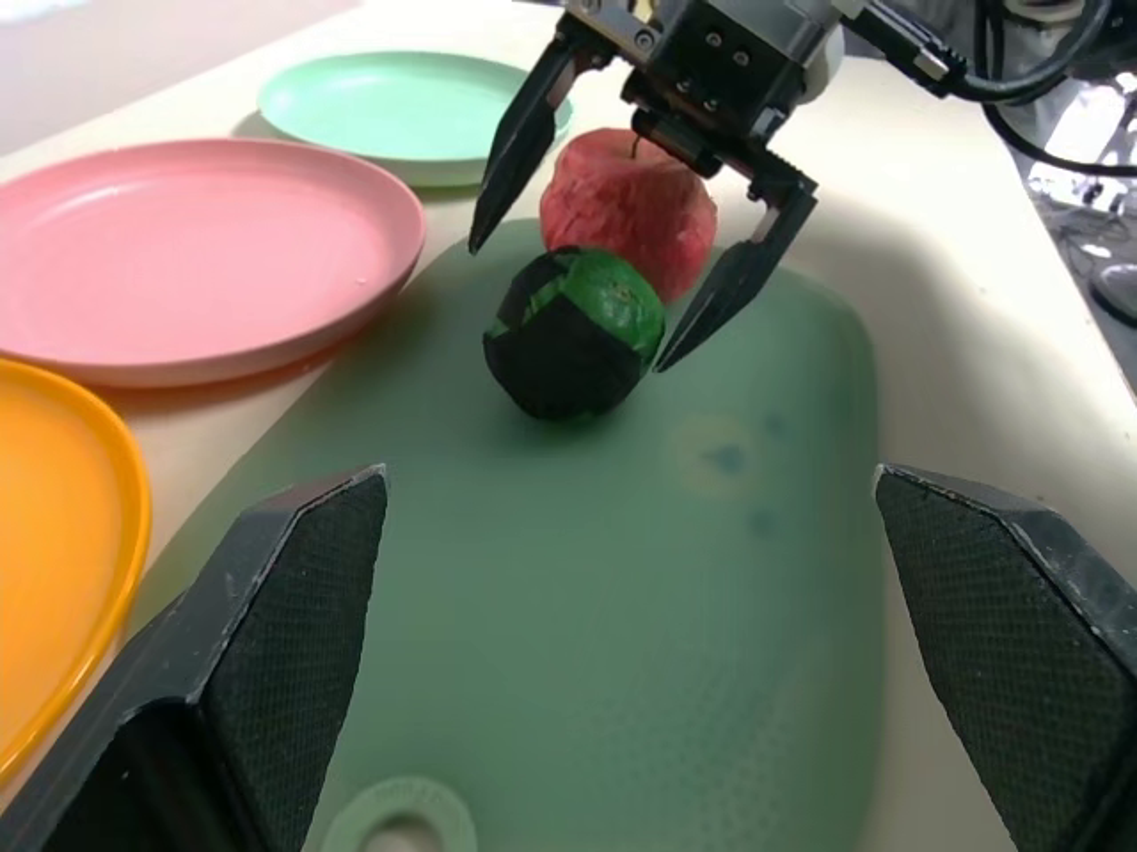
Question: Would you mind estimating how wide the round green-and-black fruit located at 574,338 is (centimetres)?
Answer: roughly 5.9 centimetres

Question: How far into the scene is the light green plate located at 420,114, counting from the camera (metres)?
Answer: About 0.470 metres.

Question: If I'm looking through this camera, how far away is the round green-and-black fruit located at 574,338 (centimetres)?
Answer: Maybe 22.3 centimetres.

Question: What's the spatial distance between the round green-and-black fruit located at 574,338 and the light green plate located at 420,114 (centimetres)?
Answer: ~32.5 centimetres

